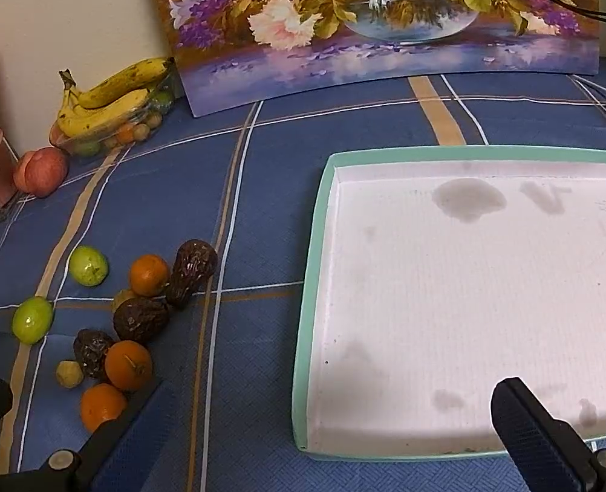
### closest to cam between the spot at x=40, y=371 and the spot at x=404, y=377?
spot at x=404, y=377

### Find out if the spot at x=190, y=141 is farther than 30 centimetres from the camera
Yes.

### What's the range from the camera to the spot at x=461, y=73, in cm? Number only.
41.4

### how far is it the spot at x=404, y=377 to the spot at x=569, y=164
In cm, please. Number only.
24.0

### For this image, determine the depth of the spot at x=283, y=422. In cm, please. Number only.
20.4

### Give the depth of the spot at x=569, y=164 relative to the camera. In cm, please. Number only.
26.1

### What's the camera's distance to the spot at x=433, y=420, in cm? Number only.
18.1

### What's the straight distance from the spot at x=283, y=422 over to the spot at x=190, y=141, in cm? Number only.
35.8

